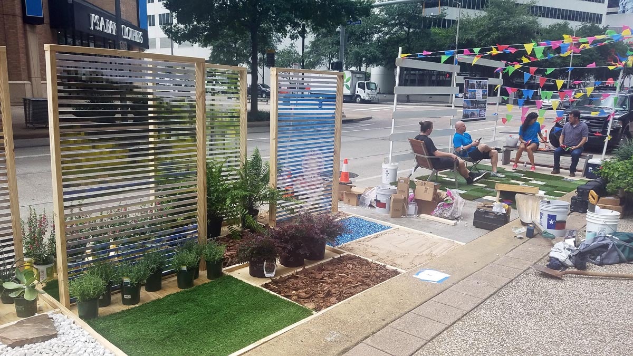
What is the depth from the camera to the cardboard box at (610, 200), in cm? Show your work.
Edge pixels: (598, 200), (620, 201)
True size across the line of sight ≈ 35.1 cm
Size in the image = √((620 - 598)² + (201 - 200)²) = 22 px
Focal length ≈ 480 px
Depth = focal length × true size / size in the image = 480 × 35.1 / 22 = 765.8 cm
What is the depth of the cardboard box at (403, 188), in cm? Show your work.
Edge pixels: (406, 177), (404, 197)
True size across the line of sight ≈ 33.1 cm
Size in the image = √((406 - 404)² + (197 - 177)²) = 20 px
Depth = focal length × true size / size in the image = 480 × 33.1 / 20 = 794.4 cm
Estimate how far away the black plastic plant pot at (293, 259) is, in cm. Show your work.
Edge pixels: (279, 259), (304, 259)
True size across the line of sight ≈ 28.0 cm
Size in the image = 304 - 279 = 25 px
Depth = focal length × true size / size in the image = 480 × 28.0 / 25 = 537.6 cm
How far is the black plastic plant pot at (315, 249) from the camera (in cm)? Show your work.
Edge pixels: (315, 240), (315, 261)
True size across the line of sight ≈ 24.5 cm
Size in the image = 261 - 240 = 21 px
Depth = focal length × true size / size in the image = 480 × 24.5 / 21 = 560.0 cm
